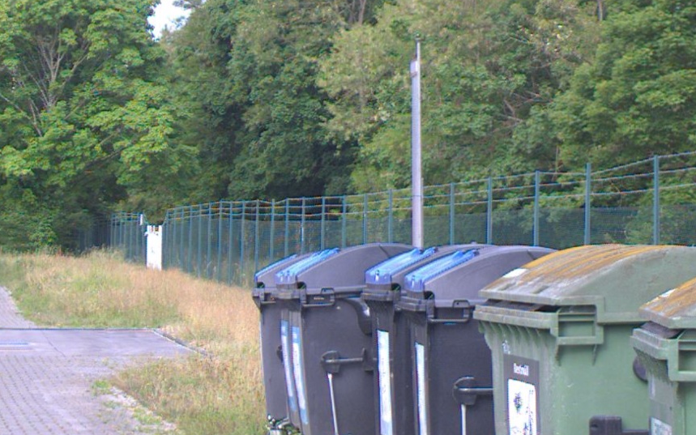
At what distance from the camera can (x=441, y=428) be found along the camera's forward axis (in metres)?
14.6

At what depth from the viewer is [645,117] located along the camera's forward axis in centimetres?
6873

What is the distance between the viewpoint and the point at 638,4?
72.1 meters

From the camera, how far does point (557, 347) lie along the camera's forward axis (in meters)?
10.6

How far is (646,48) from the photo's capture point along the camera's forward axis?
73.0 meters

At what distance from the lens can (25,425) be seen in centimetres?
2376
